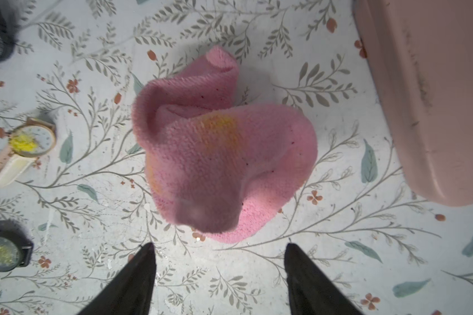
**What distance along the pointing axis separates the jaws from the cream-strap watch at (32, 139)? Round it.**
Estimated 4in.

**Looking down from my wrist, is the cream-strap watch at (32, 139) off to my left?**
yes

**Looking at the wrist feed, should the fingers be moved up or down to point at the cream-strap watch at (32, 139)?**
Should be up.

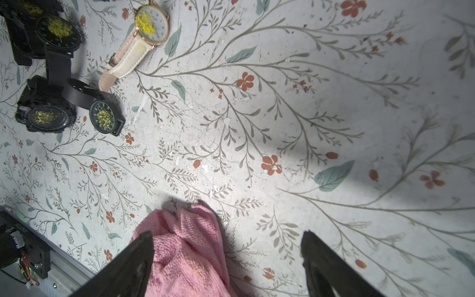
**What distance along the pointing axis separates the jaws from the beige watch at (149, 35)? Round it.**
Estimated 5in.

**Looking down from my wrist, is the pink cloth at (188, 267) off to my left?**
yes

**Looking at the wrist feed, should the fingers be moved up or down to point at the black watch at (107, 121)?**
Should be up.

